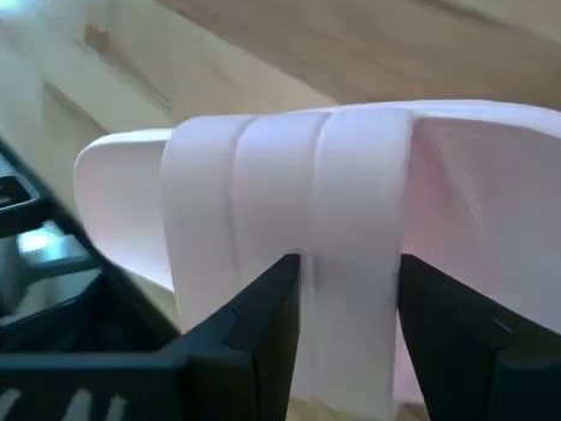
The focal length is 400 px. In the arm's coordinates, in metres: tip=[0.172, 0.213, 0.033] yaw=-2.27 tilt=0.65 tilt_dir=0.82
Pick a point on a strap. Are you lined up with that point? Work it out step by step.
Strap: pixel (343, 227)
Where the gripper would land if lowered vertically: (352, 270)
Error right in the picture ≈ -0.001 m
Error up in the picture ≈ 0.014 m
Picture right, in the arm's axes = (cos(yaw), sin(yaw)) = (cos(-2.27), sin(-2.27)) = (-0.644, -0.765)
Picture up, in the arm's axes = (-sin(yaw), cos(yaw)) = (0.765, -0.644)
Move = error right × picture right + error up × picture up = -0.001 × (-0.644, -0.765) + 0.014 × (0.765, -0.644) = (0.011, -0.008) m
Goal = tip + move = (0.172, 0.213) + (0.011, -0.008) = (0.183, 0.205) m
Distance to move = √(0.011² + (-0.008)²) = 0.014 m
Lined up (within 0.02 m)? 0.014 < 0.02, so yes
